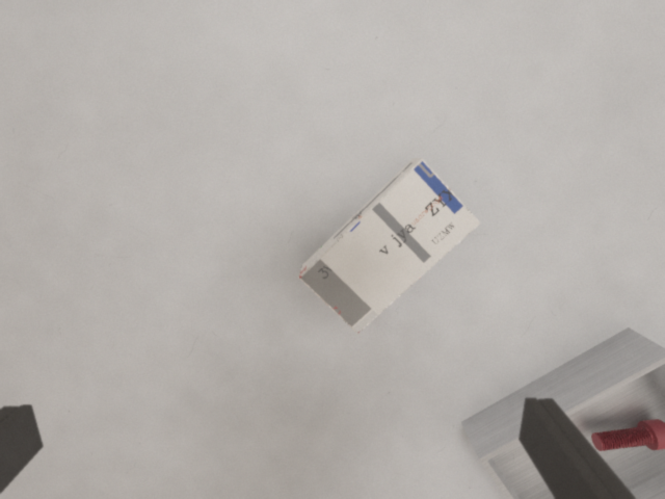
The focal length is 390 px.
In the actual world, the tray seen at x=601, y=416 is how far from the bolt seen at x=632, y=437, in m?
0.017m or so.
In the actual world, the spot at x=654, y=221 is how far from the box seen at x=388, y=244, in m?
0.146m or so.
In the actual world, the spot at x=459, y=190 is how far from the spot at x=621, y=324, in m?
0.123m or so.
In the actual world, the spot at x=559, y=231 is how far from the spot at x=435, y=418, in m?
0.129m or so.
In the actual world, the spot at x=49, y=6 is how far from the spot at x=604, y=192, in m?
0.289m or so.
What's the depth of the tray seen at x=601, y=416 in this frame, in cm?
The camera is 23.2cm from the tray seen at x=601, y=416.
